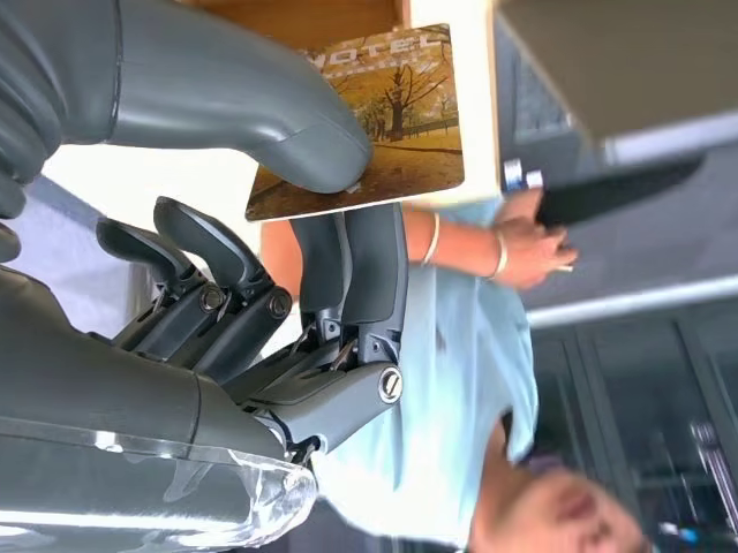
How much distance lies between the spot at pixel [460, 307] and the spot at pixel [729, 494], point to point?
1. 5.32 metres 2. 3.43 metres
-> 2.
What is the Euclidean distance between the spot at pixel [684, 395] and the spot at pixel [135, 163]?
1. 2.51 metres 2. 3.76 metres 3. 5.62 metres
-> 2.
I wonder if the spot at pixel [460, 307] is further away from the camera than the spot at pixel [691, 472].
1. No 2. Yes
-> 1.
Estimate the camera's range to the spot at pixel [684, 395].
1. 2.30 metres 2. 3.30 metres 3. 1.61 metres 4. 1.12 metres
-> 2.
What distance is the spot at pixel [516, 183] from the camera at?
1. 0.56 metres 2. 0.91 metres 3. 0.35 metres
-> 1.
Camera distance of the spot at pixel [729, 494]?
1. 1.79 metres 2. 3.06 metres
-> 2.
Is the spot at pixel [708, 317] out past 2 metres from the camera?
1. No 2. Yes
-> 2.
